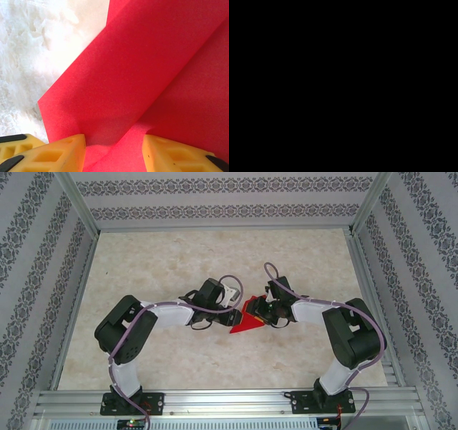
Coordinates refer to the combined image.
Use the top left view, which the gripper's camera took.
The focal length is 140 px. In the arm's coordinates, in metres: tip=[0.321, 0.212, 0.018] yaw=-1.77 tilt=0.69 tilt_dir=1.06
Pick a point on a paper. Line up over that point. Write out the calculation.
Paper: pixel (143, 71)
Spot straight below the gripper: (118, 138)
Gap right in the picture ≈ 0.016 m
Gap up in the picture ≈ 0.046 m
Picture right, in the arm's axes = (cos(yaw), sin(yaw)) = (cos(-1.77), sin(-1.77)) = (-0.198, -0.980)
Picture up, in the arm's axes = (-sin(yaw), cos(yaw)) = (0.980, -0.198)
Move = gap right · picture right + gap up · picture up = 0.016 · (-0.198, -0.980) + 0.046 · (0.980, -0.198) = (0.042, -0.025) m
Goal = tip + move = (0.321, 0.212) + (0.042, -0.025) = (0.363, 0.187) m
Distance to move = √(0.042² + (-0.025)²) = 0.049 m
Lined up to begin with (within 0.02 m)? 0.049 ≥ 0.02, so no
